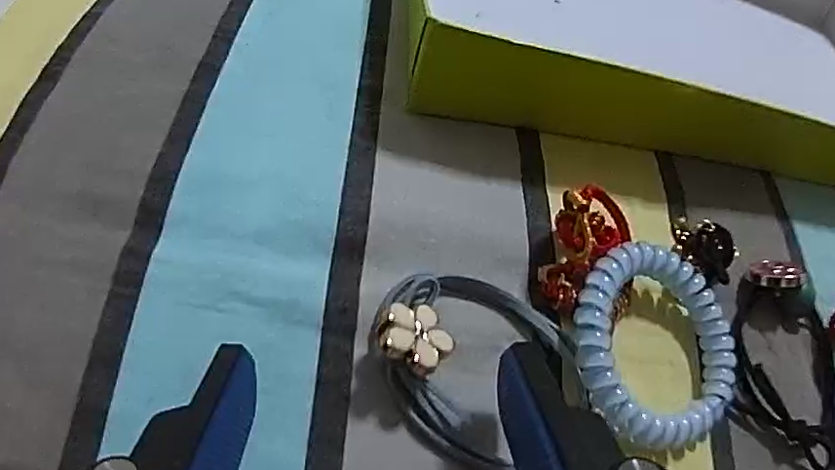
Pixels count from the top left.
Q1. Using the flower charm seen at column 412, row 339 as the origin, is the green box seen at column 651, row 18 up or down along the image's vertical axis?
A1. up

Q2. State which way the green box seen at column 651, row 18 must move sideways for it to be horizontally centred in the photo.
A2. left

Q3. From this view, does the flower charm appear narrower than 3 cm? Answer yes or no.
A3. Yes.

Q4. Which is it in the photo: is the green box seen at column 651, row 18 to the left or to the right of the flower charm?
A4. right

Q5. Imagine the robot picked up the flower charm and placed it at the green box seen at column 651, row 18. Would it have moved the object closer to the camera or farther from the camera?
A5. farther

